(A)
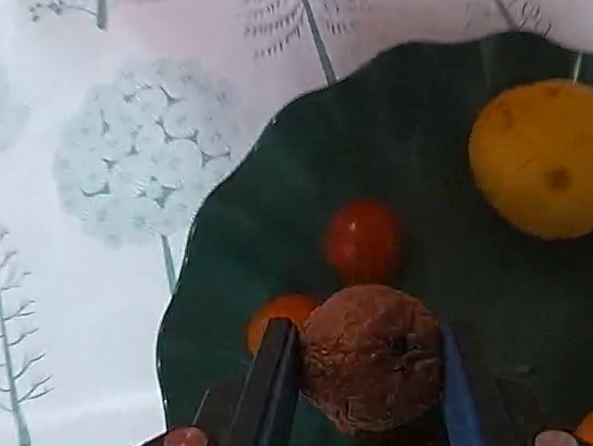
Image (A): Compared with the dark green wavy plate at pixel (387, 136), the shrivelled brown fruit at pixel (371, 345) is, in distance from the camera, closer.
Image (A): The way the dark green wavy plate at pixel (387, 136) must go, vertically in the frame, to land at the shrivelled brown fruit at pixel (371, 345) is down.
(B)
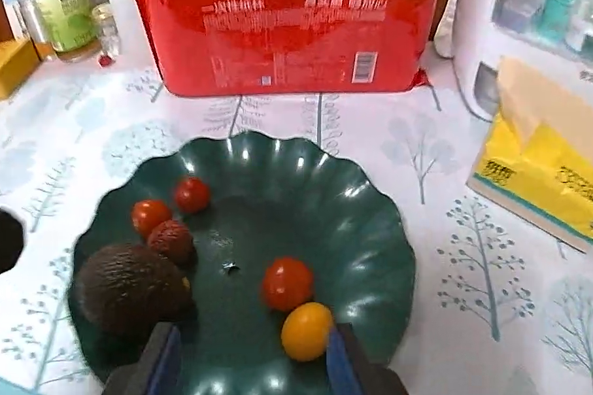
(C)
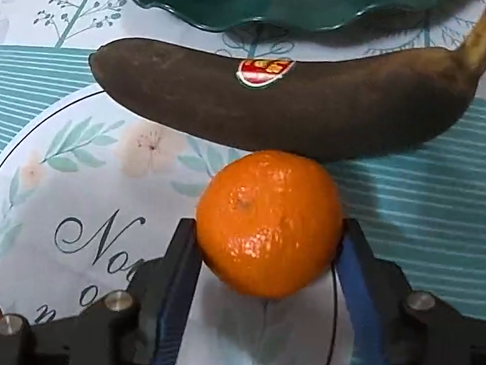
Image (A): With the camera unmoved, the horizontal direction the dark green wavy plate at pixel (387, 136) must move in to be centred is left.
